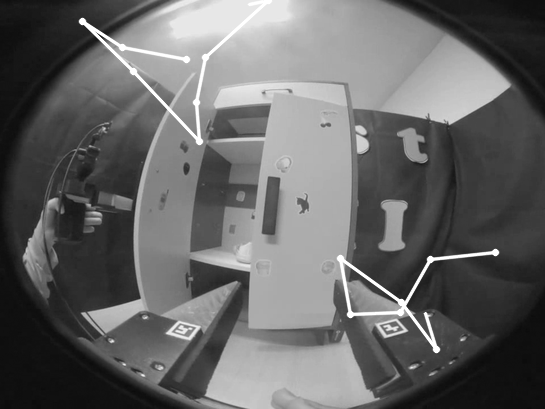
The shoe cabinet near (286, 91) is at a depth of 587 mm.
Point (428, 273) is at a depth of 726 mm.
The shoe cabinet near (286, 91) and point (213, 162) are 442 mm apart.
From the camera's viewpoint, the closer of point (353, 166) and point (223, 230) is point (353, 166).
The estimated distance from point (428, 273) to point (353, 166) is 971 mm.
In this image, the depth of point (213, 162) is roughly 695 mm.
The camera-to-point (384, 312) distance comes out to 76 mm.
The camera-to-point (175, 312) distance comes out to 85 mm.
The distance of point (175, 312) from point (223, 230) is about 771 mm.
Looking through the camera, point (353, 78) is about 1566 mm away.
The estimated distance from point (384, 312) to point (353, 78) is 2559 mm.
